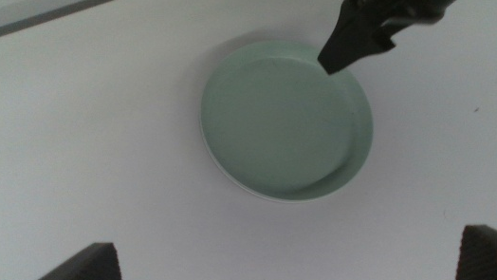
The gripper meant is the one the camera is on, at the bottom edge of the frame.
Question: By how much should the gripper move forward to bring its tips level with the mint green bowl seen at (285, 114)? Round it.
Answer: 37 cm.

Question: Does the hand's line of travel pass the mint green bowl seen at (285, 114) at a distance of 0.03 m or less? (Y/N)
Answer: N.

